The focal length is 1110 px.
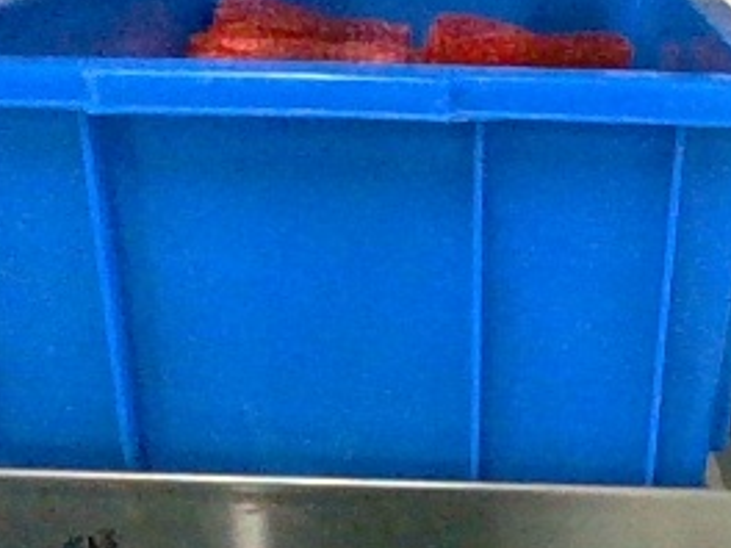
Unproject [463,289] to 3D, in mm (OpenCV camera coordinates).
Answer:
(35, 6, 396)

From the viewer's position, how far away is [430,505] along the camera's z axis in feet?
1.34

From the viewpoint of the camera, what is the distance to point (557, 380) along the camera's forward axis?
408 mm

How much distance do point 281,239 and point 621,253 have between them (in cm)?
12.0

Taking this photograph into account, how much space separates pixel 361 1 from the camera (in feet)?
2.69

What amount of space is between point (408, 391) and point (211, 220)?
0.10 metres

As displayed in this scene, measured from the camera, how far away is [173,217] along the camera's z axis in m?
0.40

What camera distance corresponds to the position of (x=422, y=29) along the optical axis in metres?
0.82

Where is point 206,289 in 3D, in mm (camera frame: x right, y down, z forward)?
(-57, 6, 411)

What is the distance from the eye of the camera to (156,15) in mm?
739

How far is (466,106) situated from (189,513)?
18.5cm

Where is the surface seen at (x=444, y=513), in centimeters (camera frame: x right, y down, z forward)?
(2.9, 8.9, 41.0)

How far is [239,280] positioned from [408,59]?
0.37 metres

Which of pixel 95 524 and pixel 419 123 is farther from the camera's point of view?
pixel 95 524

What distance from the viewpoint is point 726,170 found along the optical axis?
367mm

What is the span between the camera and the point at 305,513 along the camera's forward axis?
0.42 meters

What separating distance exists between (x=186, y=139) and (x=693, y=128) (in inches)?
6.69

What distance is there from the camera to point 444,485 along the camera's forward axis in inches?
16.00

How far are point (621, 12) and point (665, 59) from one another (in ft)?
0.72
